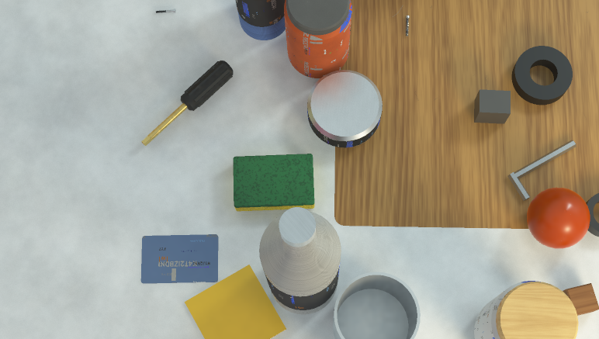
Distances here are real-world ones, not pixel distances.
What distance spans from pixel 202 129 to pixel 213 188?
2.88 inches

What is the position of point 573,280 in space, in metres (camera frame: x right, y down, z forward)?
(0.302, 0.122, 1.070)

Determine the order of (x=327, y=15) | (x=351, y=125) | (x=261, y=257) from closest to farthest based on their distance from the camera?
(x=261, y=257), (x=327, y=15), (x=351, y=125)

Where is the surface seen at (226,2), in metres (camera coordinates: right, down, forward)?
(-0.088, -0.201, 1.165)

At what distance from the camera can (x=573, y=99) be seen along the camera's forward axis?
1124 millimetres

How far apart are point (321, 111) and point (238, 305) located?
9.25 inches

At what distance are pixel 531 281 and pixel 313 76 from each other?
0.354 m

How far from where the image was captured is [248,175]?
1.083 m

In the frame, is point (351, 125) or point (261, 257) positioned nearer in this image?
point (261, 257)

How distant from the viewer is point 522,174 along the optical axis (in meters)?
1.095

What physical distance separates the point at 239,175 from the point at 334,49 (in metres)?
0.176

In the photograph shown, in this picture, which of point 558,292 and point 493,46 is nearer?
point 558,292

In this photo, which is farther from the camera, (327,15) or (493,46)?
(493,46)

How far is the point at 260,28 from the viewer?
1117 millimetres

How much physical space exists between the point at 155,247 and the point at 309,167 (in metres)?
0.195

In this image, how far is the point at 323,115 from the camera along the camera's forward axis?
108.9 cm

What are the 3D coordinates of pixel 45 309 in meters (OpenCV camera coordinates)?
(-0.282, 0.156, 1.074)

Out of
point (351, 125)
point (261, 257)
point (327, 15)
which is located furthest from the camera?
point (351, 125)

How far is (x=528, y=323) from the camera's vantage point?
92.6cm

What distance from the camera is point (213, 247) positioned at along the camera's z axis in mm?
1087

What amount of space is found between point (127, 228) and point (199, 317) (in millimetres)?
131

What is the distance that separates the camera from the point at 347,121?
1.086 meters

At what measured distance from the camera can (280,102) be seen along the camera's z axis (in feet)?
3.711
